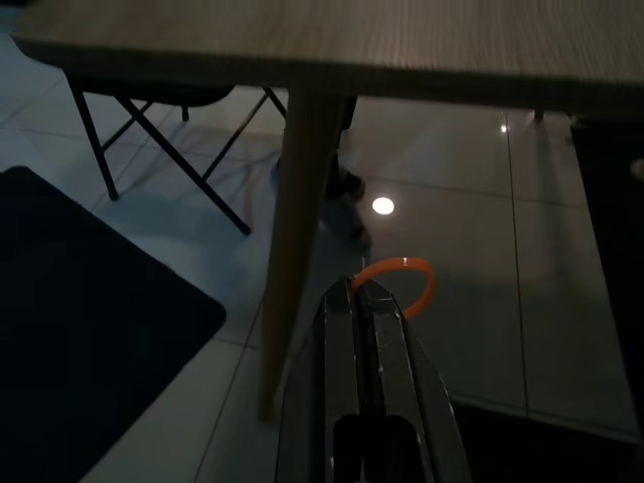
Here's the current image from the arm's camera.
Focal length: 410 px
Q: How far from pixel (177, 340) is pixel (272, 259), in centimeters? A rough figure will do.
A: About 55 centimeters.
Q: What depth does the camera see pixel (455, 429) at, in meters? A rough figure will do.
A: About 0.07 meters.
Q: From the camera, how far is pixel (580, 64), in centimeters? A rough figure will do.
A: About 19 centimeters.
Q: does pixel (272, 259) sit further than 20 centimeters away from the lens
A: Yep.
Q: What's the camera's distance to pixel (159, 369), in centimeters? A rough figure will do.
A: About 83 centimeters.
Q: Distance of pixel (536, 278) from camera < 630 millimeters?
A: Nope.
